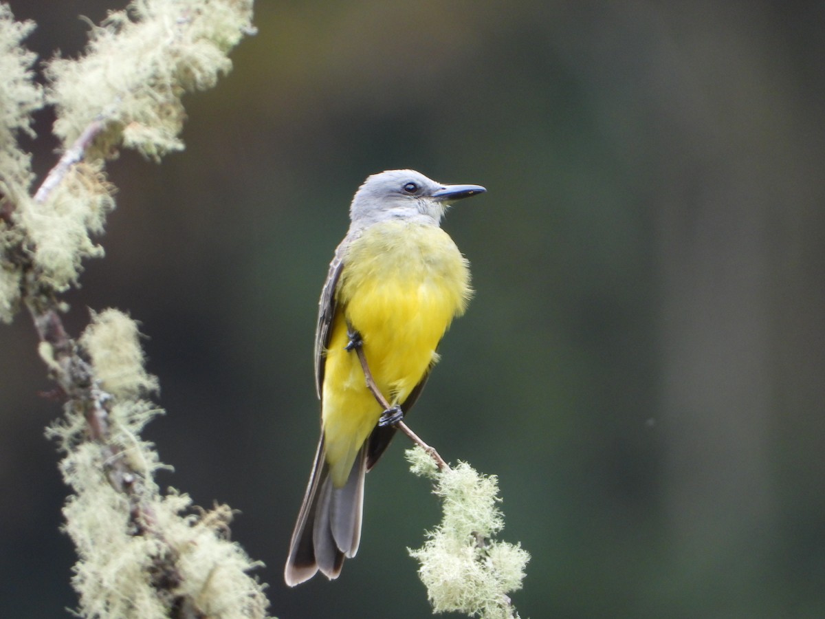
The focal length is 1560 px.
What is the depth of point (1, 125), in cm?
49.1
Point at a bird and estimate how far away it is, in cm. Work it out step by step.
Pixel: (392, 338)
Endpoints: (306, 579), (422, 177)
Size in the image = √((422 − 306)² + (579 − 177)²) = 418 px
Real size ≈ 18.5 cm
Depth = focal length × real size / size in the image = 1560 × 18.5 / 418 = 69.0 cm
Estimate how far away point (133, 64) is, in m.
0.540
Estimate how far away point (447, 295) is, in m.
0.688
